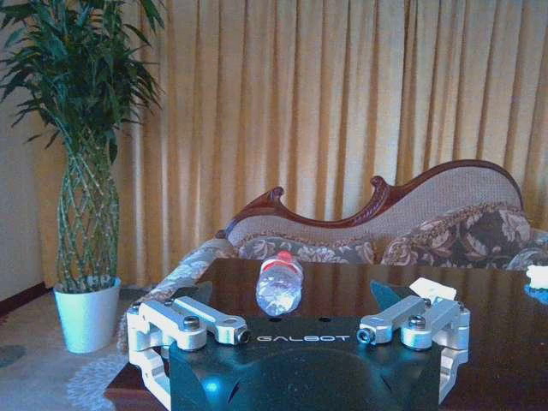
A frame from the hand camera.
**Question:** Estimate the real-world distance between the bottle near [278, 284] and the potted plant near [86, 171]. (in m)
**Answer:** 1.67 m

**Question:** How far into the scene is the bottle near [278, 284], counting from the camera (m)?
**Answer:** 0.46 m

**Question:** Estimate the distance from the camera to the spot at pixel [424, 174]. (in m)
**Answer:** 1.88 m

